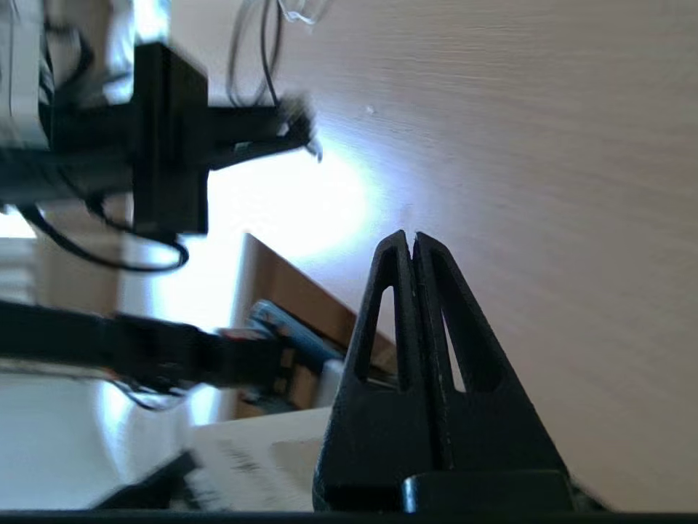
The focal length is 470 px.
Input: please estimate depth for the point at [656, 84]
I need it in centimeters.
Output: 28.7 centimeters.
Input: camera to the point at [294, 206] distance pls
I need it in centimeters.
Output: 66.6 centimeters.
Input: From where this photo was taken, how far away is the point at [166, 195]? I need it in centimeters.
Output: 27.6 centimeters.
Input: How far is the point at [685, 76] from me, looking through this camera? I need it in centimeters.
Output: 27.5 centimeters.
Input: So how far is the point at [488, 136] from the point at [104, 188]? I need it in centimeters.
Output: 29.0 centimeters.
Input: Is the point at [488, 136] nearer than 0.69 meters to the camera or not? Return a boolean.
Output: True
